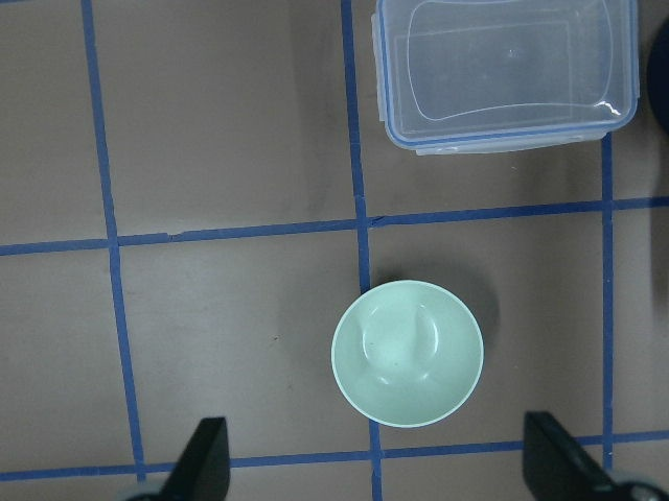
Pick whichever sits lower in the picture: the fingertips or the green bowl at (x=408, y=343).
the fingertips

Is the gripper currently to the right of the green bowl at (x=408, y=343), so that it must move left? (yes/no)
no

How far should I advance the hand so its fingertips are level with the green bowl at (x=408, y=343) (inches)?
about 12.4 inches

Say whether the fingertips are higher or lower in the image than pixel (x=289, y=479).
higher

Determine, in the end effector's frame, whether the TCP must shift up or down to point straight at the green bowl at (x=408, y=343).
down

